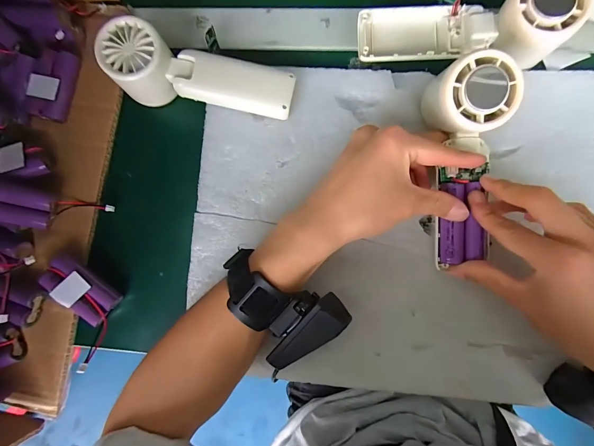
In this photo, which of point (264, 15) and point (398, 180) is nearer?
point (398, 180)

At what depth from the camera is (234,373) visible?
0.825 feet

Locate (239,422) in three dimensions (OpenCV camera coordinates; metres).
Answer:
(-0.186, 0.640, 1.026)

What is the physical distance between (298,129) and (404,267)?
0.155 metres

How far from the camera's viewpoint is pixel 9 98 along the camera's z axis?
0.299 m

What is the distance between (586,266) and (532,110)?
0.147m

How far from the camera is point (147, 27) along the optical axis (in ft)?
0.873

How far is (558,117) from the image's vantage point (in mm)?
271

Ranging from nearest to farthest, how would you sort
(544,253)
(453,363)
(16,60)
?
(544,253)
(453,363)
(16,60)

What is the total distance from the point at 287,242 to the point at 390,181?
0.274ft

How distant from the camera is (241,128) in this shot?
0.293 m

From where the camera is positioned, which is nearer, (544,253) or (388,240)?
(544,253)

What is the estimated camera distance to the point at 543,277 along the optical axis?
20.6 cm

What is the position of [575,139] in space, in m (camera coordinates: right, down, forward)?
(0.234, -0.071, 0.268)

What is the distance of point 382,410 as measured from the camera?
0.381 m

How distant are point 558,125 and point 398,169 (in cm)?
16.5

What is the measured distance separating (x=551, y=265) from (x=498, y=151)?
0.398ft

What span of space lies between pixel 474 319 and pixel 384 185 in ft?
0.481

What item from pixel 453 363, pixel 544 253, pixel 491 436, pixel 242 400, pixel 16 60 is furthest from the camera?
pixel 242 400

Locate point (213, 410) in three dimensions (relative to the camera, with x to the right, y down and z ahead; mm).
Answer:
(-68, 152, 260)

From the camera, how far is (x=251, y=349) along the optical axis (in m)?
0.249

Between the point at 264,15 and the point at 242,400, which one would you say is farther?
the point at 242,400

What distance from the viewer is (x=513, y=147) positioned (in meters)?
0.276
